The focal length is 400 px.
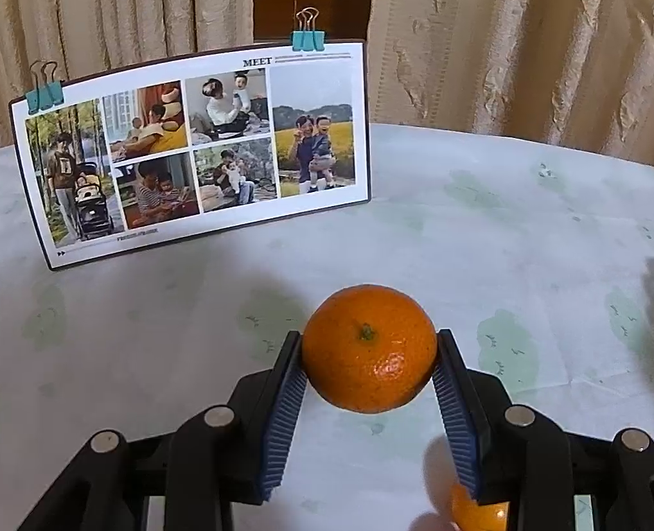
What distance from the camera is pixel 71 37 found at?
0.475 m

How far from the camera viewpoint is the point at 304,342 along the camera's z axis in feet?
0.377

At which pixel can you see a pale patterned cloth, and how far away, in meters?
[534,232], 0.328 meters

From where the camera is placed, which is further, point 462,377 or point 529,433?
point 462,377

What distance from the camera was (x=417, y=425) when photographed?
0.683 ft

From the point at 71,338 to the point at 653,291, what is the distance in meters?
0.486

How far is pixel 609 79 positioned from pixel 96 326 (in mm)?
826

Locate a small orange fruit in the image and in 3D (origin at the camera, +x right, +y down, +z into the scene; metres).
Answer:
(477, 517), at (0.066, 0.120, 0.148)

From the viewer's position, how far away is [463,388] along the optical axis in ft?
0.282

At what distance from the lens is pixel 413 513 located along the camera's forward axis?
0.561 feet

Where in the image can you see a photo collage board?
(194, 158)

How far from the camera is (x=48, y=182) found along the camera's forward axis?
0.823ft

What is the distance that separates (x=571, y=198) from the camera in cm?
37.0

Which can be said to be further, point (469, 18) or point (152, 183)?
point (469, 18)

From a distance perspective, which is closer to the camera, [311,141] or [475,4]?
[311,141]

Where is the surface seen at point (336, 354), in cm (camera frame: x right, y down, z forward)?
(0.2, 2.4, 10.6)

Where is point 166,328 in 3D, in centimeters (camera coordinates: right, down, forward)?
(-11.0, 4.3, 25.2)

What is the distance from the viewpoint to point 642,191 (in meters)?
0.394

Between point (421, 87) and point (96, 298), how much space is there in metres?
0.577
